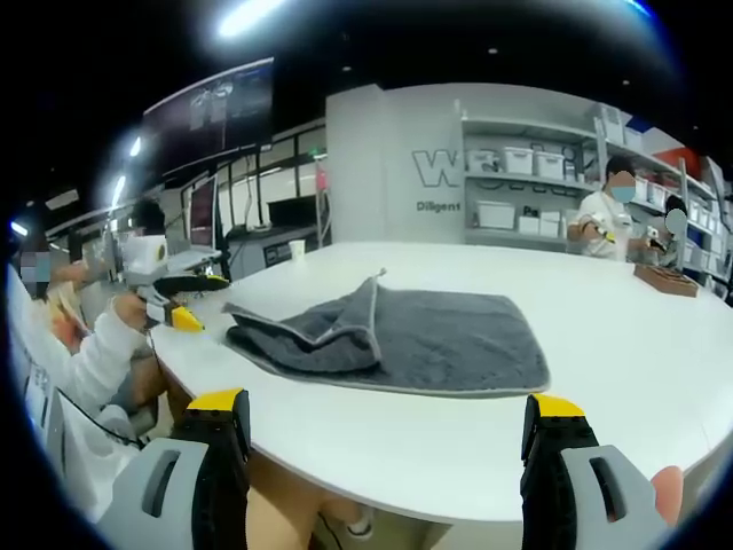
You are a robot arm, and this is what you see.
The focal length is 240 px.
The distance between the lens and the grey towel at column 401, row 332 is 1.3 feet.
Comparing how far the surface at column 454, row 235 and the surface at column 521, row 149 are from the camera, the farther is the surface at column 454, row 235.
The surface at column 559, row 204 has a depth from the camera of 7.1 feet.
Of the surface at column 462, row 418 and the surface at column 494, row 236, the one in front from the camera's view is the surface at column 462, row 418.
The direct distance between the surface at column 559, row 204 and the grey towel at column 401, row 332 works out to 9.6 feet.
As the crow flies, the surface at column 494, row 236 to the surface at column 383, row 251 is 5.3 feet.
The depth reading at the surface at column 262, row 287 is 2.3 feet.
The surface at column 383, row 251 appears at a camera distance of 3.6 feet.
